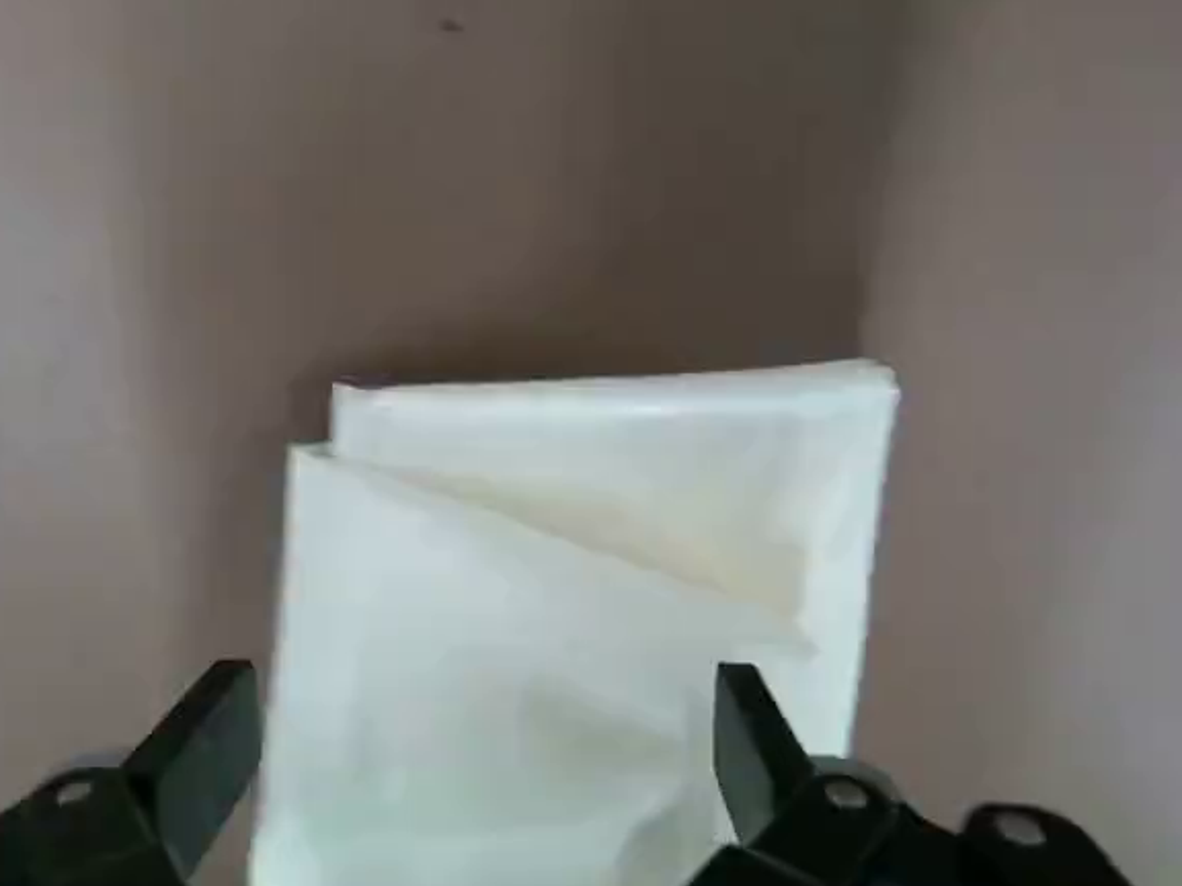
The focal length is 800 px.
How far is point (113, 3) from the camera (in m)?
0.201
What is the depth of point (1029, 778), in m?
0.373
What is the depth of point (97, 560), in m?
0.247
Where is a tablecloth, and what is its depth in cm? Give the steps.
Pixel: (571, 593)
Edges: (278, 629), (867, 629)
Apparent span = 867 − 278 = 589 px
Real span ≈ 15.7 cm
Depth = focal length × real span ÷ apparent span = 800 × 15.7 ÷ 589 = 21.3 cm
